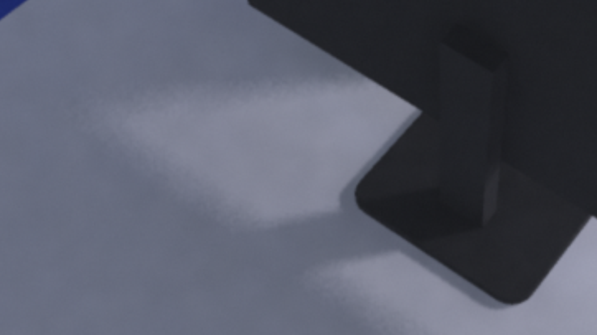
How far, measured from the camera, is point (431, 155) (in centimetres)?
125.7

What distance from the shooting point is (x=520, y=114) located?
1.05m

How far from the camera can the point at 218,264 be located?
122.5cm

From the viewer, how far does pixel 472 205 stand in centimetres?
118.2

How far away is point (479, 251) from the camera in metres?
1.19

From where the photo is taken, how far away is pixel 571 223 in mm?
1197

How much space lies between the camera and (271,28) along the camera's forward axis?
4.531ft

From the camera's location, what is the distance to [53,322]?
1.21 meters

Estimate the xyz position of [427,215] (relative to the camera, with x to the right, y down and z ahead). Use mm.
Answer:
(133, 50, 1219)

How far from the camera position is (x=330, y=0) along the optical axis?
113.5 cm
